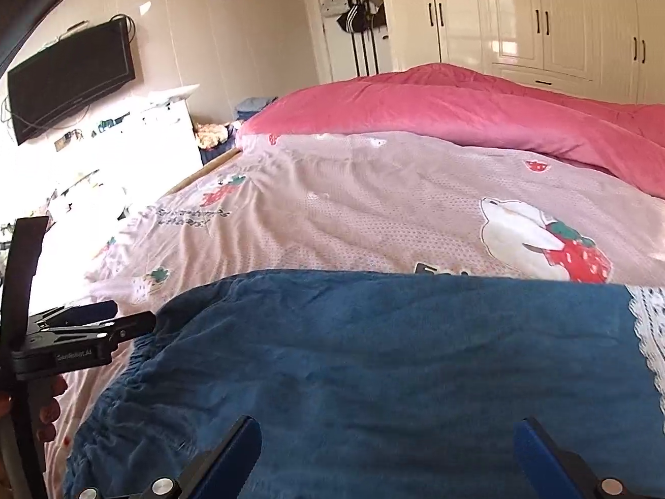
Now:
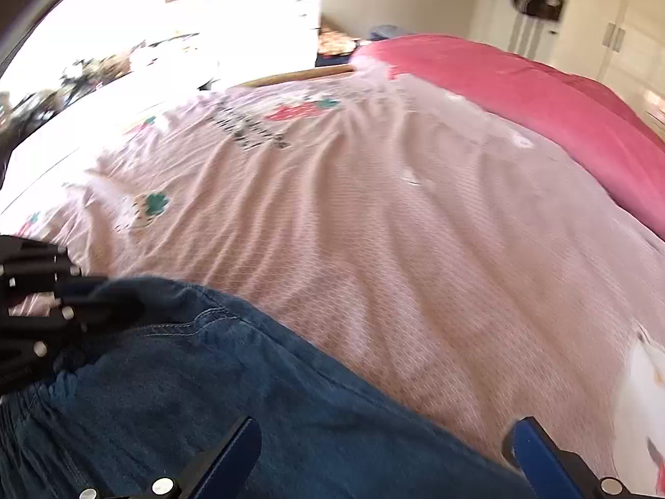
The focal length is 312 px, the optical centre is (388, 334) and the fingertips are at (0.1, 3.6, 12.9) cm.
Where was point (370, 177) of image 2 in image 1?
[290, 206]
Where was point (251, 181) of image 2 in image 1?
[219, 237]
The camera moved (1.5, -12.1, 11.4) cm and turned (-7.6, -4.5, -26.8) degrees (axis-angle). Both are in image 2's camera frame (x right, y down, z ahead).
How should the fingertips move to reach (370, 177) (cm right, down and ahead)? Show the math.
Match in image 1: (290, 206)
Lens distortion: too large to triangulate
Depth ≈ 24.9 cm
Right of the camera ≈ -1.5 cm
Down from the camera ≈ -13.7 cm
Offset = (right, down, depth) − fingertips = (-1.5, -13.7, 24.9) − (0.1, 3.6, 12.9) = (-1.6, -17.3, 12.0) cm
Between the fingers? no
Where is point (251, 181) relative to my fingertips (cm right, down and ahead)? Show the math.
Match in image 1: (219, 237)
Lens distortion: large, but it has little effect on this depth
Without the rotation = (219, 237) rotated by (7.6, 4.5, 26.8) degrees = (311, 131)
Disparity in x = 311 − 251 = 60 px
Pixels from centre = 311 − 388 = -77 px
Depth = (focal length × move right − pixels from centre × move ahead) / disparity = (312 × 1.5 − (-77) × 11.4) / 60 = (468 − (-877.8)) / 60 = 1345.8 / 60 = 22.4 cm
Right of the camera ≈ -11.6 cm
Down from the camera ≈ -12.9 cm
Offset = (right, down, depth) − fingertips = (-11.6, -12.9, 22.4) − (0.1, 3.6, 12.9) = (-11.7, -16.5, 9.5) cm
Between the fingers? no
